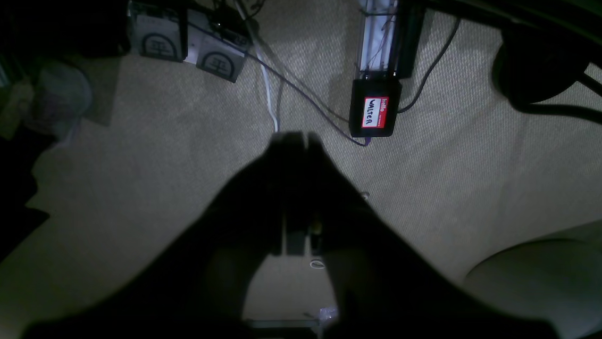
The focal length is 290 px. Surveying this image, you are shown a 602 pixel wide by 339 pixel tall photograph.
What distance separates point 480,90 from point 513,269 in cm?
72.1

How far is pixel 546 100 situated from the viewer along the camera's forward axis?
28.63 inches

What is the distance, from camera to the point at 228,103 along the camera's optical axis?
0.698 metres

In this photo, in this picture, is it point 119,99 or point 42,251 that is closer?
point 119,99

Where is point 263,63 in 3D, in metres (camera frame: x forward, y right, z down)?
(0.641, -0.084, -0.238)

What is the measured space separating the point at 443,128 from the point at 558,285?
71.0 centimetres

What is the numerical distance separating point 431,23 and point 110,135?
2.675ft

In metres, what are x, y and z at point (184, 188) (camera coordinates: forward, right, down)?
(0.866, -0.354, 0.056)

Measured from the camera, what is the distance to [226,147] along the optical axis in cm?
78.0

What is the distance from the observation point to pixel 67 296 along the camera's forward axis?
121.3 centimetres

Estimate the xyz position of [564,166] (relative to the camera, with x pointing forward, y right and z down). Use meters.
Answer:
(0.854, 0.767, -0.009)

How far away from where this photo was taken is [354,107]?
650 mm

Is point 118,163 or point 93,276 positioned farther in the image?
point 93,276

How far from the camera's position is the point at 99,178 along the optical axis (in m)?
0.826

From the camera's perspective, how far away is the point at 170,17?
0.549 metres

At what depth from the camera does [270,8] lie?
573 mm

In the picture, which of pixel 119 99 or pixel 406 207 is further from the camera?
pixel 406 207

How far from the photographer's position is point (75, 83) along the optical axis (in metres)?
0.624

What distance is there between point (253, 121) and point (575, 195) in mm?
1024

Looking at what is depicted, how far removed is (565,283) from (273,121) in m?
1.090

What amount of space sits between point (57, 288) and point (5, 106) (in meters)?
0.924
